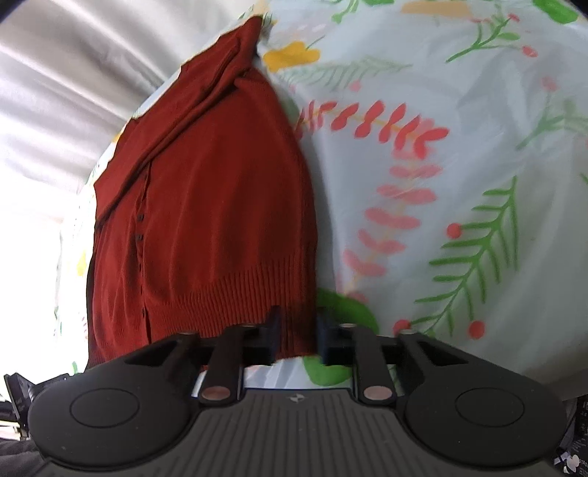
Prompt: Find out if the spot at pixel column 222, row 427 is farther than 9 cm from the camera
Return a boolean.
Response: False

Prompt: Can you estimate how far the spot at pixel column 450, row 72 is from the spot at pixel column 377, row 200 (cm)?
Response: Approximately 11.4 cm.

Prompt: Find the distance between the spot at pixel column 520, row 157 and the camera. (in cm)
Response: Approximately 11.3 cm.

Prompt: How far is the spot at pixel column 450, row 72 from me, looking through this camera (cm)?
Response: Approximately 14.2 cm.

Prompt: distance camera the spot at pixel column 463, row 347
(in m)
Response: Approximately 0.115 m.

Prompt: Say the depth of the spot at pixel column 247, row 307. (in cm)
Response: Approximately 18.7 cm.

